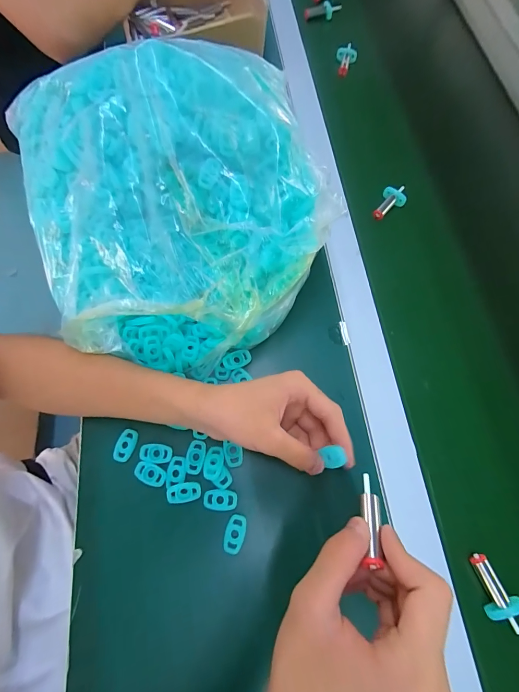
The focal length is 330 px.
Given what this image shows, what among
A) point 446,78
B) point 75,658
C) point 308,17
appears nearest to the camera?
point 75,658

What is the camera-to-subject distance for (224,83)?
32.2 centimetres

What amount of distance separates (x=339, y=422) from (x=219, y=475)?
13.1cm

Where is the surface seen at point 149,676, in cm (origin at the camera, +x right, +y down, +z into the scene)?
(-10.3, 31.3, 30.9)

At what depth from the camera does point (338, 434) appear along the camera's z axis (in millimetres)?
281

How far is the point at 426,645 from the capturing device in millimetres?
156

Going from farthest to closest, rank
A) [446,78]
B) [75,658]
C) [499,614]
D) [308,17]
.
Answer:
[446,78] → [308,17] → [75,658] → [499,614]

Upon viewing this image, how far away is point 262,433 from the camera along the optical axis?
0.857 feet

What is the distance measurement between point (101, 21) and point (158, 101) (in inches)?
13.83

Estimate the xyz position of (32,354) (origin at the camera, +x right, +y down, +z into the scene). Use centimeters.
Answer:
(-21.8, 0.9, 31.4)

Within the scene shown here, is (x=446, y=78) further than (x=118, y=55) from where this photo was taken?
Yes

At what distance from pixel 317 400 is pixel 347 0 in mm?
779

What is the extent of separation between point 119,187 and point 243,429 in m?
0.278

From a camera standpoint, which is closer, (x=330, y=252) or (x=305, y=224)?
(x=305, y=224)

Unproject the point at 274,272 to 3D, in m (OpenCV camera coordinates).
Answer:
(0.015, -0.070, 0.318)

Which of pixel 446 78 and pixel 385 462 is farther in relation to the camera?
pixel 446 78

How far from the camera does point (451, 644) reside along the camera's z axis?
0.409m

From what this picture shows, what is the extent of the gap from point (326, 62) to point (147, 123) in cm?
55.8

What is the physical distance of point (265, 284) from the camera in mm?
318

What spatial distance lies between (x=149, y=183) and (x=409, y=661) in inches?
16.21

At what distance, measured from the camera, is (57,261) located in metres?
0.340

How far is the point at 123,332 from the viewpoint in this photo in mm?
343

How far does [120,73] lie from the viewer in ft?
1.062
